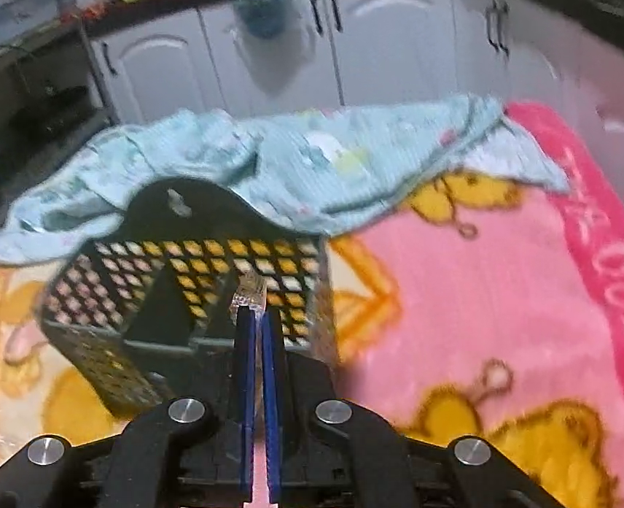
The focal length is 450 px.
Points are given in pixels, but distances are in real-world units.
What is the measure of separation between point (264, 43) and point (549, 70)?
951mm

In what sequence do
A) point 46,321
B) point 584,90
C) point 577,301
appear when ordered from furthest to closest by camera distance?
point 584,90, point 577,301, point 46,321

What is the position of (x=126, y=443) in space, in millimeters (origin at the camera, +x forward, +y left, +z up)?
(68, 31, -34)

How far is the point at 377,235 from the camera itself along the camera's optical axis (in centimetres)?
43.3

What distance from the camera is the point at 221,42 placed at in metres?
1.334

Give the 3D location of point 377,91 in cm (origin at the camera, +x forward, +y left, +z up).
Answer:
(142.7, -22.8, 53.7)

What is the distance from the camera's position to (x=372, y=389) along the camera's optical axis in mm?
304

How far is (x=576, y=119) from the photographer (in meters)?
0.605

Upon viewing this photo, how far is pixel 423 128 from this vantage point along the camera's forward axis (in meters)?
0.536

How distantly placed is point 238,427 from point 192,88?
5.060ft

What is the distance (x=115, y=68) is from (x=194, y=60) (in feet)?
1.008

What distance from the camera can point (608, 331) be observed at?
288 millimetres

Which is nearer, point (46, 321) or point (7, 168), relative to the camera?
point (46, 321)

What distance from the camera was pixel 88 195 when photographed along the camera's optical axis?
0.518 meters

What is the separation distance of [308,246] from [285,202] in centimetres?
19.9

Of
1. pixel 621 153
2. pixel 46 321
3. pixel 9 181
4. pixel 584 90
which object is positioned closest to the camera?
pixel 46 321

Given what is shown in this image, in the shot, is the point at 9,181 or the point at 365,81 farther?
the point at 365,81

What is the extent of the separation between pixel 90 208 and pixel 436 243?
422 mm

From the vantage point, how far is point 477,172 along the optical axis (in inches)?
18.95

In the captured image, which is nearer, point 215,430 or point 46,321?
point 215,430

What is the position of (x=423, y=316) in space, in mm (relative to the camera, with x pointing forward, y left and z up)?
(348, -89, -50)

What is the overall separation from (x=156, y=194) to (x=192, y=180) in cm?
2.8

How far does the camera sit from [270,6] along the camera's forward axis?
3.922 feet
